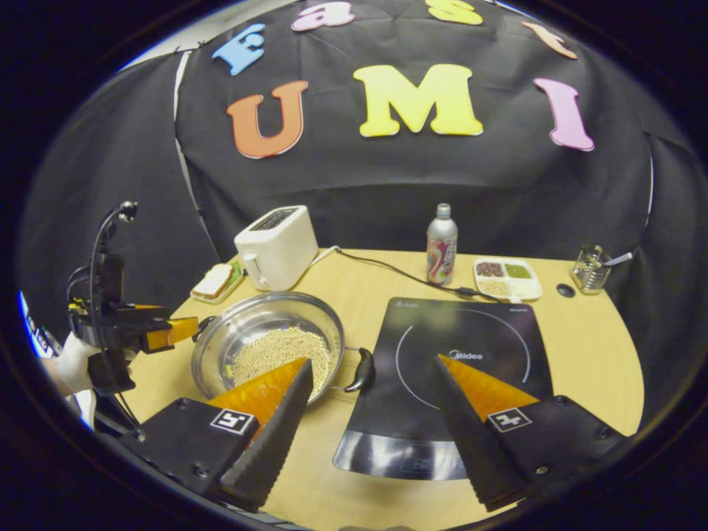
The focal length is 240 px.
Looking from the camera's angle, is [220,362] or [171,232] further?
[171,232]

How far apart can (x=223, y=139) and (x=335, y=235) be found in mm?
600

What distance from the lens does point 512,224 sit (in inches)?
23.10

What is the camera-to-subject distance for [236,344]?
37.0 centimetres

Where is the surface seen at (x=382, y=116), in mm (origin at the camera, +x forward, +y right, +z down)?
(547, 73, -485)

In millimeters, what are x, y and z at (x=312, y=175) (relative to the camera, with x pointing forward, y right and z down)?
(693, -135, -324)

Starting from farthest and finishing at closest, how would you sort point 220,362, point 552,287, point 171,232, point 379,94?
point 171,232 > point 379,94 > point 552,287 > point 220,362

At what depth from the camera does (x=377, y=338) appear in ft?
1.21

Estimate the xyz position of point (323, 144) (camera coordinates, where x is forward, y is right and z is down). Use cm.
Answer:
(63.2, -9.9, -41.8)

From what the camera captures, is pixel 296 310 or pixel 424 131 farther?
pixel 424 131

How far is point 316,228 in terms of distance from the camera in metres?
0.80

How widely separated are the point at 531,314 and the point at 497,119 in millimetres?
584

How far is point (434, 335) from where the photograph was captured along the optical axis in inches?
13.42

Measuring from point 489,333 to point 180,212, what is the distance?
1043mm

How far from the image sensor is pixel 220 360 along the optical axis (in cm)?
33.0

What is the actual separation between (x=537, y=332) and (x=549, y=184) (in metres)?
0.52

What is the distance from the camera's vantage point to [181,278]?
70.7 centimetres

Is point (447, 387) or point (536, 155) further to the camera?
point (536, 155)

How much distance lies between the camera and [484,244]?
2.147ft

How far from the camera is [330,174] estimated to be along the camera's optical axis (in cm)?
68.0

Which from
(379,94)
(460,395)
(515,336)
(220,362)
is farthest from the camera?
(379,94)

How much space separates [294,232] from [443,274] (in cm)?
36.2

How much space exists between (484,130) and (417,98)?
0.21 meters
